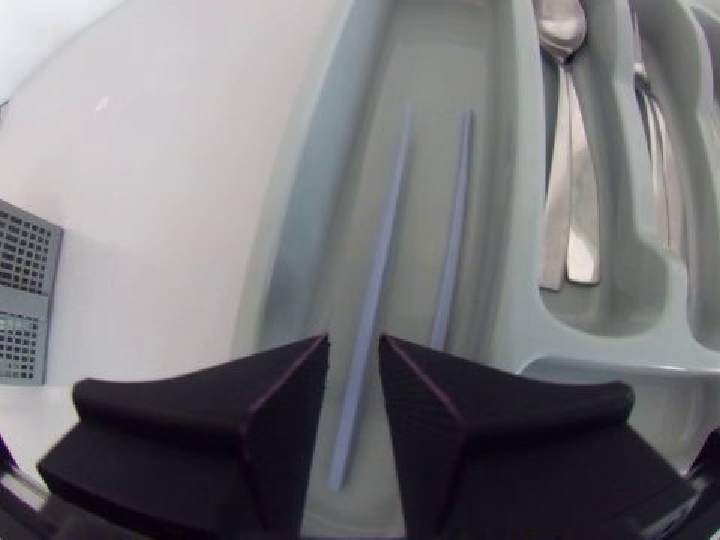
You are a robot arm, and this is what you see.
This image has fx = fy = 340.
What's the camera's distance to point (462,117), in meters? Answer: 0.157 m
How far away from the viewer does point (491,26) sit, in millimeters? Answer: 163 mm
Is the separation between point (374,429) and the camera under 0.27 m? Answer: yes
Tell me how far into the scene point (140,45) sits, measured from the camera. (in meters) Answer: 0.251 m
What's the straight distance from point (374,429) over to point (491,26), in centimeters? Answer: 23.7 cm
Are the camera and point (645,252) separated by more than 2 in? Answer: yes
